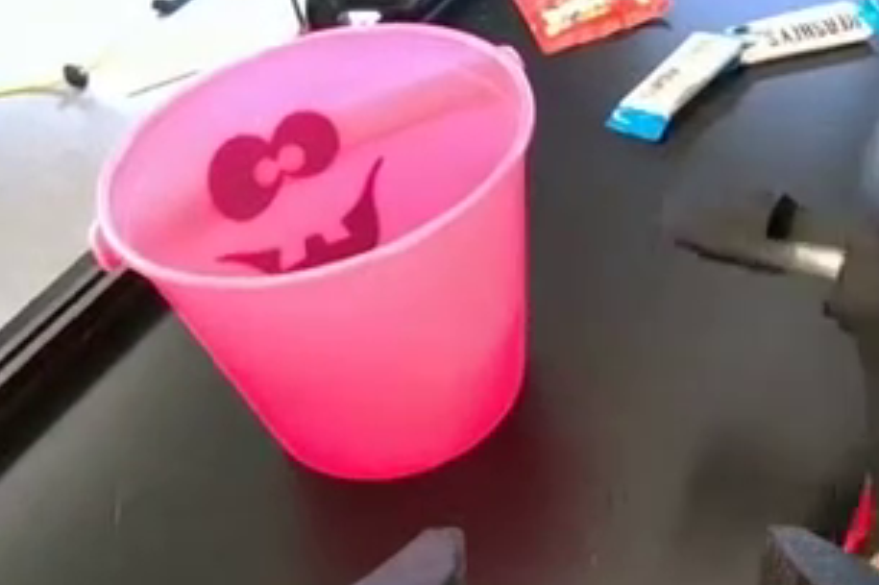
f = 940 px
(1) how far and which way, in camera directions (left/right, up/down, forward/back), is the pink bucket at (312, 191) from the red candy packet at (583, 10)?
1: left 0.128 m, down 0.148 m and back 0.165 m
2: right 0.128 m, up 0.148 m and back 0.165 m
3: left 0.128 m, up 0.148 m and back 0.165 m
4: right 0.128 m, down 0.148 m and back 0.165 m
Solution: 1
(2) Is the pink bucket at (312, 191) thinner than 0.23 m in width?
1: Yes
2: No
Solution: 1
